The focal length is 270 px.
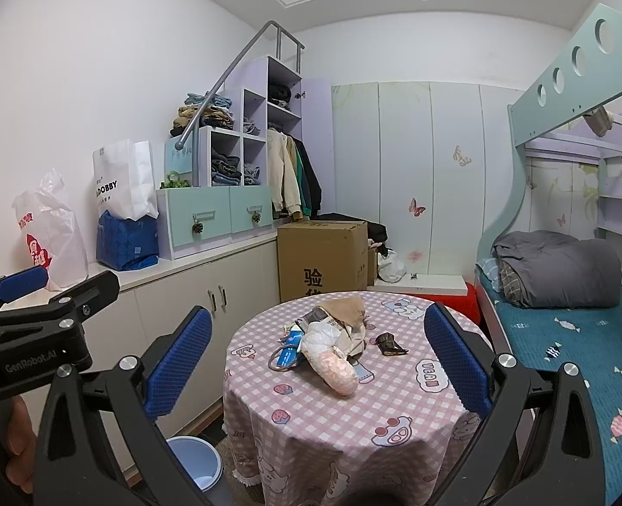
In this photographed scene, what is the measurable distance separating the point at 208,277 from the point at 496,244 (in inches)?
70.97

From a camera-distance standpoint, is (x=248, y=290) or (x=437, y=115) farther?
(x=437, y=115)

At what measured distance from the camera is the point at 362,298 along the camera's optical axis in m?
0.78

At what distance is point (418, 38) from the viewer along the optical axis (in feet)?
4.86

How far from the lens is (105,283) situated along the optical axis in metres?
0.11

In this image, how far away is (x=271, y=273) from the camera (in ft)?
4.97

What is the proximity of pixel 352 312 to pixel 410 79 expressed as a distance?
6.365 ft

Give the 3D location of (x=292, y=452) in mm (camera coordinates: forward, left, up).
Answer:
(307, 28, -293)

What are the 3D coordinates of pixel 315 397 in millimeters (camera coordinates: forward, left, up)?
(385, -6, -236)

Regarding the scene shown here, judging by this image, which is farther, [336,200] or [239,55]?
[336,200]

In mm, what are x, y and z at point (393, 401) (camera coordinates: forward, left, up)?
(359, -128, -239)

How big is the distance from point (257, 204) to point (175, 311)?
801 mm

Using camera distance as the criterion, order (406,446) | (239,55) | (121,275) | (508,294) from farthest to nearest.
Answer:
(239,55) > (508,294) > (121,275) > (406,446)

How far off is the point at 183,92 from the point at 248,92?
1.391 feet

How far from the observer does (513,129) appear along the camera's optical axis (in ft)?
4.40

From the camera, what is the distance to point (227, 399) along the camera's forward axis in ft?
1.38

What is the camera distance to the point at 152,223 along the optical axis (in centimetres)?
94.0

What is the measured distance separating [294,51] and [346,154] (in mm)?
1108

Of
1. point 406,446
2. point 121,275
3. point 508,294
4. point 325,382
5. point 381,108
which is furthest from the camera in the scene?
point 381,108

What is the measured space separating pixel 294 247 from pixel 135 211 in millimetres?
867

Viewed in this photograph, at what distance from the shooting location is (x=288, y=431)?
312 mm

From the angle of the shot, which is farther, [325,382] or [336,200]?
[336,200]

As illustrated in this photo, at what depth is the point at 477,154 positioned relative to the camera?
1.54 m
